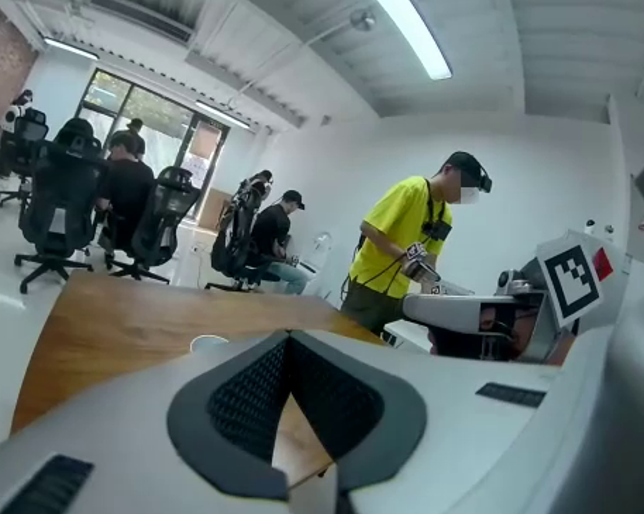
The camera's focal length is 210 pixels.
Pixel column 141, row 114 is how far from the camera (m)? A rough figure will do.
2.9
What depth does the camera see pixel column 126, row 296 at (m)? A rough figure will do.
0.4
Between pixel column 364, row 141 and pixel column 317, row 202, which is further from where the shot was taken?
pixel column 317, row 202
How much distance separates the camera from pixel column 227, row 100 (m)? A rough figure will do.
3.4
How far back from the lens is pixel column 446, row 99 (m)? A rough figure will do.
1.9
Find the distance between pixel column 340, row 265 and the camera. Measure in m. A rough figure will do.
2.7
